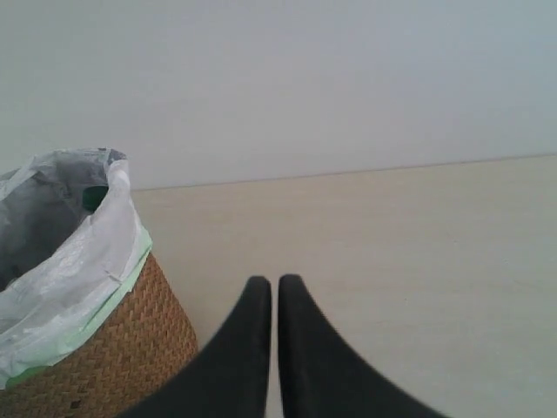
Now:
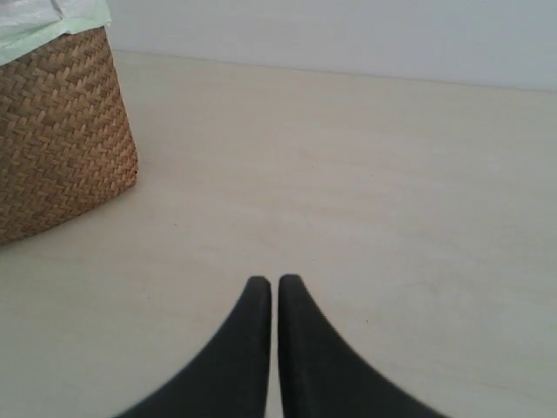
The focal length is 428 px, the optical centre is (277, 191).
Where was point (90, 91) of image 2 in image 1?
[151, 315]
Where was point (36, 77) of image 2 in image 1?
[110, 333]
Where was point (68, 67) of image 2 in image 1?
[131, 310]
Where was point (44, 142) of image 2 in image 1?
[125, 375]
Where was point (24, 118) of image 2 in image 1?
[107, 367]
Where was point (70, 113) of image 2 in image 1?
[140, 342]
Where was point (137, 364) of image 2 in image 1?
out of view
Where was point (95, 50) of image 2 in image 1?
[147, 279]
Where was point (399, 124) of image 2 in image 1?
[414, 228]
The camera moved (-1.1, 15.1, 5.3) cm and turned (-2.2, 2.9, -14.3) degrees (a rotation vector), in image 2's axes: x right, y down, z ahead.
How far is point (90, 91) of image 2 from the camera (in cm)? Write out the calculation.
In image 1: (151, 315)
Lens distortion: small
Corrected for the turn = (151, 315) rotated by (2.2, -2.9, 14.3) degrees = (103, 262)
Disparity in y = 262 - 91 = 171 px
Pixels from centre = 262 - 191 = 71 px
Depth = (focal length * move down - pixels from centre * move ahead) / disparity = (428 * 15.1 - 71 * 5.3) / 171 = (6462.8 - 376.3) / 171 = 6086.5 / 171 = 35.6 cm
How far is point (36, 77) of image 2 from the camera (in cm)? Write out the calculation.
In image 1: (110, 333)
Lens distortion: small
Corrected for the turn = (110, 333) rotated by (2.2, -2.9, 14.3) degrees = (58, 270)
Disparity in y = 270 - 77 = 193 px
Pixels from centre = 270 - 191 = 79 px
Depth = (focal length * move down - pixels from centre * move ahead) / disparity = (428 * 15.1 - 79 * 5.3) / 193 = (6462.8 - 418.7) / 193 = 6044.1 / 193 = 31.3 cm
